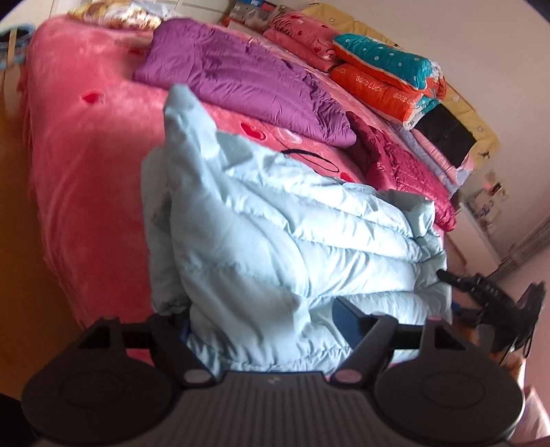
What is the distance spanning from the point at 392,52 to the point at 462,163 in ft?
2.416

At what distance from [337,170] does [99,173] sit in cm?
43.9

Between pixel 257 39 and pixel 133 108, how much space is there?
1.455 m

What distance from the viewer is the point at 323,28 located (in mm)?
1197

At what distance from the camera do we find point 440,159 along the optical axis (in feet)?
3.847

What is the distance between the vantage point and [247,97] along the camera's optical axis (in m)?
0.412

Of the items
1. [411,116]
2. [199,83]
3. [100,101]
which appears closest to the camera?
[100,101]

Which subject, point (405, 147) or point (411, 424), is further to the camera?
point (405, 147)

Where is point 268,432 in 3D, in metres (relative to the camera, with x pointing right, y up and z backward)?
(-0.001, -0.040, -0.043)

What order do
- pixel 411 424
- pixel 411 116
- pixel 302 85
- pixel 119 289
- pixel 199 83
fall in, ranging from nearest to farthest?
1. pixel 411 424
2. pixel 119 289
3. pixel 199 83
4. pixel 302 85
5. pixel 411 116

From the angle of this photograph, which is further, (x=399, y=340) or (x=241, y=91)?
(x=241, y=91)

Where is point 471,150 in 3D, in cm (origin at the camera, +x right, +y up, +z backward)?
(126.7, 58.4, -118.8)

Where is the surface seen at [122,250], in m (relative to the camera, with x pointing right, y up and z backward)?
(-0.133, -0.007, -0.200)

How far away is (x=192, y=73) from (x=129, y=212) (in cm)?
29.9

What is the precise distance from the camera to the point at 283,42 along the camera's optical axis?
1332 mm

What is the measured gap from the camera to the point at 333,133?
1.714ft

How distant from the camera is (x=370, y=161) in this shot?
1.767 feet

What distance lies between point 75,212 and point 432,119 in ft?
5.296

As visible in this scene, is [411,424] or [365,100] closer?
[411,424]

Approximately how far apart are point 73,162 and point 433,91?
1618mm

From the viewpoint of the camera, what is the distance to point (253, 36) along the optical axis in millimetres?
1281

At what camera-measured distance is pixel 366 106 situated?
1259 mm

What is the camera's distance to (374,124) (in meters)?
1.048
